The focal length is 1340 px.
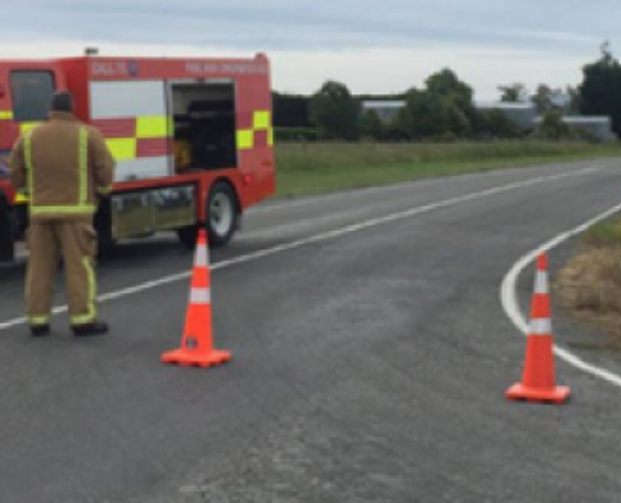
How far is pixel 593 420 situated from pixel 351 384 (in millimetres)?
1768

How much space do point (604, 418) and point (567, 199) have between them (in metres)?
22.8

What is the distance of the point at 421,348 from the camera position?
35.3ft

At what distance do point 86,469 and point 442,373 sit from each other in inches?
137

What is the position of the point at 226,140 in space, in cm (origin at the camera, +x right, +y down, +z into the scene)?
(-117, -155, 1881)

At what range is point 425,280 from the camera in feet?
49.9

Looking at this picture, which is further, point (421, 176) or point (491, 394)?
point (421, 176)

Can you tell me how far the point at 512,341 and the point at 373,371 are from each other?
196 cm

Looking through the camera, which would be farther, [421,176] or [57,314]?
[421,176]

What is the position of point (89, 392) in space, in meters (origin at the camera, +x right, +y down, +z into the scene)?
(-1.44, 0.92, 8.94)

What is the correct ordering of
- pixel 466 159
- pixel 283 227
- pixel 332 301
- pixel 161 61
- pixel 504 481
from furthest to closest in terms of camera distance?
1. pixel 466 159
2. pixel 283 227
3. pixel 161 61
4. pixel 332 301
5. pixel 504 481

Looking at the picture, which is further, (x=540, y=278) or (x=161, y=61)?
(x=161, y=61)

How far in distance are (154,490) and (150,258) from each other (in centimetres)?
1128

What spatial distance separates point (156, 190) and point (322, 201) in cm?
1296

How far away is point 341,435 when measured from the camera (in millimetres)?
7674

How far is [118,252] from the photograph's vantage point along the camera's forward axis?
1840cm

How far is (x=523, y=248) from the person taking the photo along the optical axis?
1929 centimetres

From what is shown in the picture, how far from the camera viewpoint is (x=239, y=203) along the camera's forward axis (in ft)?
62.8

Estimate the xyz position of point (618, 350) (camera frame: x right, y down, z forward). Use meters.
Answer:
(2.57, 0.83, 11.08)

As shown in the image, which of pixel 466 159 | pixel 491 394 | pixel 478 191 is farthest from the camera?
pixel 466 159

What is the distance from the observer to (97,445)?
24.6 feet

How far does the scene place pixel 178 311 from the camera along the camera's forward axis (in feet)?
41.5

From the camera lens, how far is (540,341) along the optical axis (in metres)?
8.87
